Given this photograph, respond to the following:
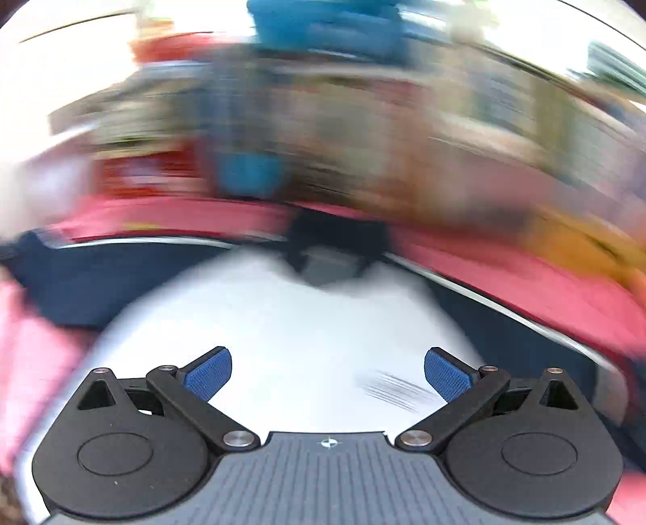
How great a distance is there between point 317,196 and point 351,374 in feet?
1.10

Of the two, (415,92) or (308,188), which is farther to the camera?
(308,188)

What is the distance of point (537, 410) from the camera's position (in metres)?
0.06

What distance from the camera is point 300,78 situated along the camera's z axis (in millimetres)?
389

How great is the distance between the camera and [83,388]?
6.2 cm

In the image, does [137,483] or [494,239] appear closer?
[137,483]

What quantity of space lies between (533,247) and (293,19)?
0.48 metres

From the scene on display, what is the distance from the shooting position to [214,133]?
1.514ft

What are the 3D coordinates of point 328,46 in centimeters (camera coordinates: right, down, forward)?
(0.0, -33.9, 34.8)

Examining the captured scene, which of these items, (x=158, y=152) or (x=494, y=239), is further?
(x=158, y=152)

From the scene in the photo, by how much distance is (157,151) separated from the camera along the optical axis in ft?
1.67

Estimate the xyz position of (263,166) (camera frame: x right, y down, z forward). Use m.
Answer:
(-0.110, -0.184, 0.472)

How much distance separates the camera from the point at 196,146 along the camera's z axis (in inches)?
19.07

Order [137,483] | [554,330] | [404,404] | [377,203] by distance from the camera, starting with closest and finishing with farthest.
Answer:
[137,483], [404,404], [554,330], [377,203]

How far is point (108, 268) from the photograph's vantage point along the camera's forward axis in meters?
0.33

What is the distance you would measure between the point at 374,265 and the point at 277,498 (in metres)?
0.30

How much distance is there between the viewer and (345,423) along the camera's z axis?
194mm

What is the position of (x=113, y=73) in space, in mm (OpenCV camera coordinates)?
(-516, -487, 453)

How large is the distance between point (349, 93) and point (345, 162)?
0.368ft

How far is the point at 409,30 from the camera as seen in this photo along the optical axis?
0.30 m

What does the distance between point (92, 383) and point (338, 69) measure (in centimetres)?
46.2

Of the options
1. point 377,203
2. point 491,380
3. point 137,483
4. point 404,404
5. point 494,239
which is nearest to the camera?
point 137,483
